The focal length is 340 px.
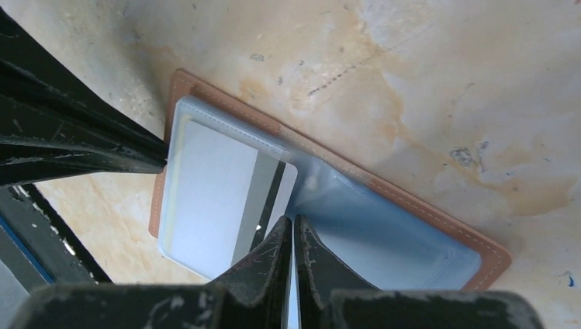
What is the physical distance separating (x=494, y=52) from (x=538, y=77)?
0.048ft

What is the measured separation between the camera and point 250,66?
0.456 ft

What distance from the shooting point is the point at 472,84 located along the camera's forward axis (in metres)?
0.105

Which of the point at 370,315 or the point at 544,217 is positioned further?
the point at 544,217

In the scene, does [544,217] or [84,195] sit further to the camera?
[84,195]

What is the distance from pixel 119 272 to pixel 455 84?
256mm

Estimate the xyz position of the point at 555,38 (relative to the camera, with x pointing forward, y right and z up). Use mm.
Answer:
(92, 75, 36)

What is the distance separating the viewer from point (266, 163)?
14.5cm

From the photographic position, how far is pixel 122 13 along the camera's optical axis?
0.159m

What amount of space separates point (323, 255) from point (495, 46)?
0.081 meters

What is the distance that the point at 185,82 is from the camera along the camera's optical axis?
0.157m

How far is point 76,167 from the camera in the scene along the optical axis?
155mm

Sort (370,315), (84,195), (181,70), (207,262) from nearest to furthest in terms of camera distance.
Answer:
(370,315) → (181,70) → (207,262) → (84,195)

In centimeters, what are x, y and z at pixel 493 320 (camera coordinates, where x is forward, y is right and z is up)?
(3.1, 1.9, -1.5)

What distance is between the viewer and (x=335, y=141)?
13.4 cm

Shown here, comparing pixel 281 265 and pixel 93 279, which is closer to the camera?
pixel 281 265

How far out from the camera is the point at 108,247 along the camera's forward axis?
24.6 cm

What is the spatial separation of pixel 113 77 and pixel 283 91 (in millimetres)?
99

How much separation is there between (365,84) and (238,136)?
5.8cm

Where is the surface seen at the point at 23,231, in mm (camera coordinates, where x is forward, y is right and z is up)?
(295, -232, -58)

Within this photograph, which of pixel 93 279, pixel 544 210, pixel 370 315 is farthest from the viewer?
pixel 93 279

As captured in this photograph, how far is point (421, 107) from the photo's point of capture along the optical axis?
0.115 meters

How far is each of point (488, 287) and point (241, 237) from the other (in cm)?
10.9
